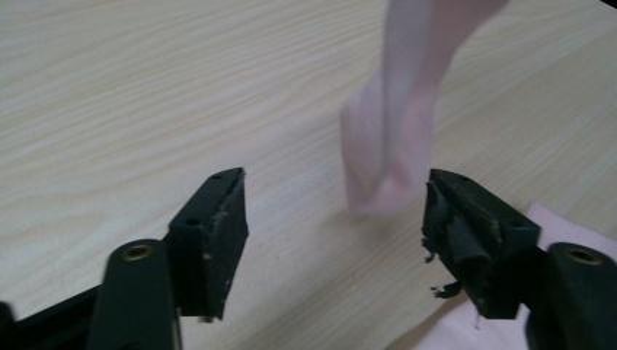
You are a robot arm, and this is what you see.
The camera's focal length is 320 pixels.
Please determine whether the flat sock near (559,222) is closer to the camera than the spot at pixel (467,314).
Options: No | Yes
No
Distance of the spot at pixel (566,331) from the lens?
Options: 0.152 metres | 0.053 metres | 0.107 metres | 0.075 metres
0.053 metres
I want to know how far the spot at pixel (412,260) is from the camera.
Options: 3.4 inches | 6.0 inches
6.0 inches
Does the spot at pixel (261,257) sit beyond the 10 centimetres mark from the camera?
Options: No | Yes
Yes
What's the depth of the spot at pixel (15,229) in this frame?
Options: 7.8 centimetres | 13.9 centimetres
13.9 centimetres
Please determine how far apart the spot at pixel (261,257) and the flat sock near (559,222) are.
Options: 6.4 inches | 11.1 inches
6.4 inches
